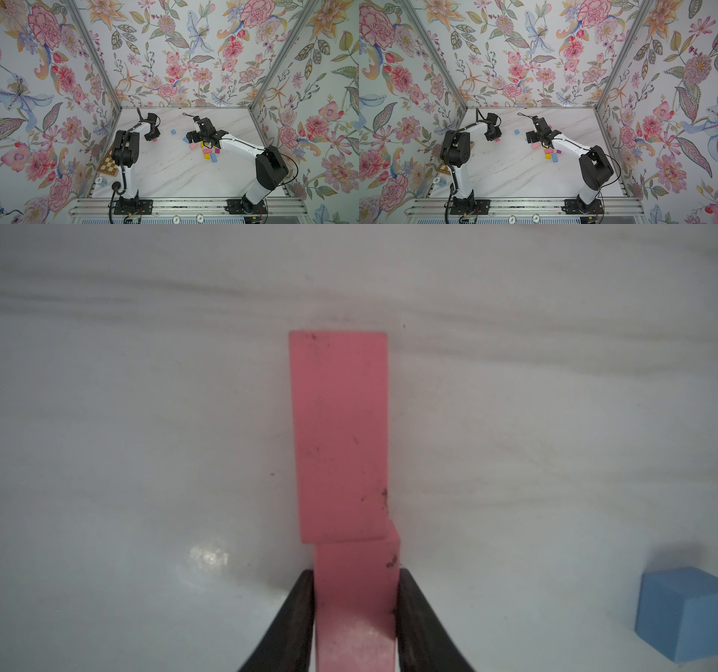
**Question:** fingertips—the pink block near (355, 572) distance, in millimeters? Tell me briefly.
**Answer:** The pink block near (355, 572) is 20 mm away.

